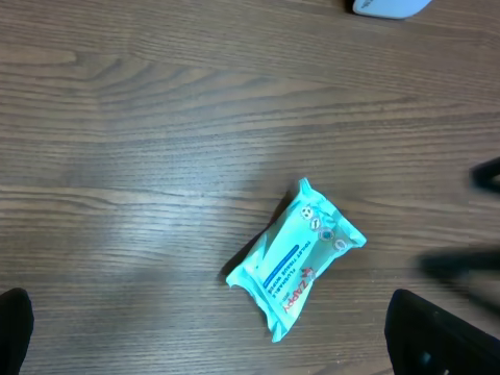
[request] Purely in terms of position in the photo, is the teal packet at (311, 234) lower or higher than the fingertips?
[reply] In the photo, the teal packet at (311, 234) appears higher than the fingertips.
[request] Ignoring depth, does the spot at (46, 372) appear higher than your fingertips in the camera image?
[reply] No.
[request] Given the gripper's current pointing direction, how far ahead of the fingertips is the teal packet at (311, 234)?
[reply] Roughly 0.183 m ahead of the tips.
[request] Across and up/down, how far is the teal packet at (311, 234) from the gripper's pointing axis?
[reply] The gripper should go 0.097 m right and 0.098 m down.
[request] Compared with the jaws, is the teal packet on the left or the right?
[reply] Right for the teal packet.
